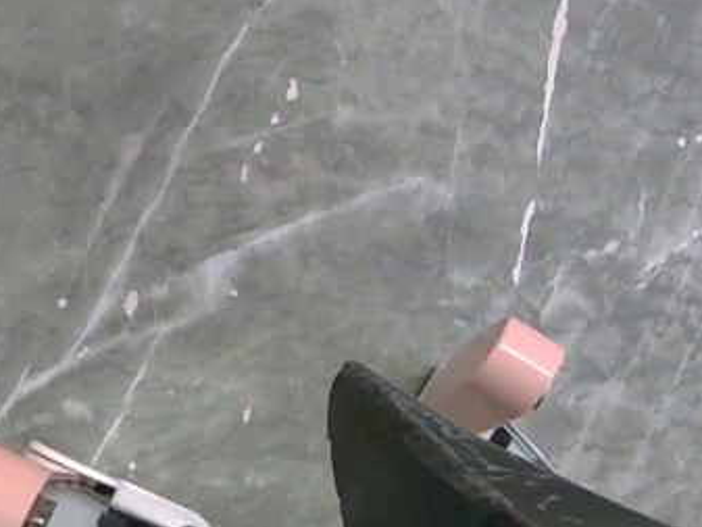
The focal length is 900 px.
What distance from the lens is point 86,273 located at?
0.772 feet

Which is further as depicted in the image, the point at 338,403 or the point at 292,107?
the point at 292,107

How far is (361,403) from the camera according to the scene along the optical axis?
0.429 feet

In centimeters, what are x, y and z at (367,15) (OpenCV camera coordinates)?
(0.4, -7.8, 29.3)

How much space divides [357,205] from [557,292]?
0.09 meters

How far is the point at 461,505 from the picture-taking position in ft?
0.31

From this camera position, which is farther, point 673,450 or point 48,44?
point 673,450

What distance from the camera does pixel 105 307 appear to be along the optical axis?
23.8cm

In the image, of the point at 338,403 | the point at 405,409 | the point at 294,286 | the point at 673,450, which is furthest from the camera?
the point at 673,450

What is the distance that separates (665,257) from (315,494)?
0.566 ft

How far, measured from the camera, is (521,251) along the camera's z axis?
0.33 m

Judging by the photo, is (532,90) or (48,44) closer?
(48,44)

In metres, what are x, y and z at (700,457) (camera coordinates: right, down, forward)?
(0.129, 0.074, 0.381)

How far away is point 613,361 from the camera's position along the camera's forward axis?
354 millimetres

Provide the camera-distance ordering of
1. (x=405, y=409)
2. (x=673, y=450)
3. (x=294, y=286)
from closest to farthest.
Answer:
(x=405, y=409) → (x=294, y=286) → (x=673, y=450)

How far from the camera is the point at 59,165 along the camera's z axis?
0.23 metres

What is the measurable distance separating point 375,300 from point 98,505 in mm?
112

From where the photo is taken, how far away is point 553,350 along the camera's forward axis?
0.24 m

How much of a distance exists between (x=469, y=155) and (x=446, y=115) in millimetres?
16

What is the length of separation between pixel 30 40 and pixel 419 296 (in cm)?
14.7

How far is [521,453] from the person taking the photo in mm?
327

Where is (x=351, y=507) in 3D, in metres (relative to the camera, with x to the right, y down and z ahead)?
(0.000, 0.036, 0.135)

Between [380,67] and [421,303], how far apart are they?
3.01 inches
